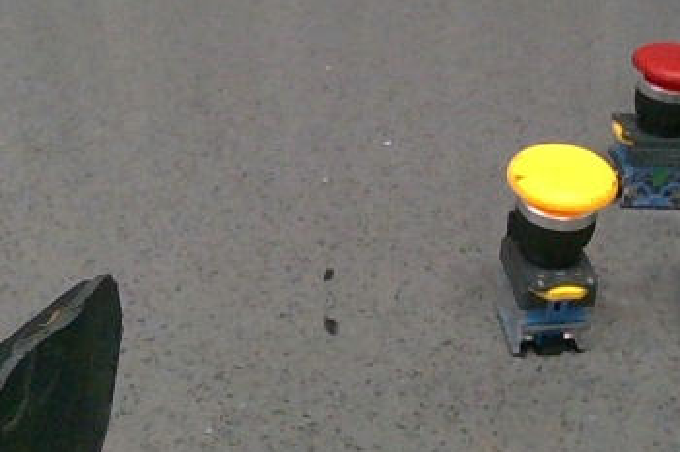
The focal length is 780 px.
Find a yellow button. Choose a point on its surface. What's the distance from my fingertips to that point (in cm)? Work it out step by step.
Where the fingertips would meet: at (424, 294), depth ~ 10.2 cm
Yellow button: at (562, 179), depth ~ 27.2 cm
Ahead = object depth - fingertip depth = 27.2 - 10.2 = 17.0 cm
Right of the fingertips ~ 6.3 cm
Down from the fingertips ~ -0.5 cm
Distance = sqrt(ahead**2 + right**2 + down**2) = sqrt(17.0**2 + 6.3**2 + (-0.5)**2) = 18.1 cm
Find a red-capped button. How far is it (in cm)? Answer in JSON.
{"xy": [675, 66], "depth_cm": 35.5}
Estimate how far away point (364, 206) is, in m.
0.385
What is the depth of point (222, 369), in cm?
29.1
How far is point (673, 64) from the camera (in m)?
0.355
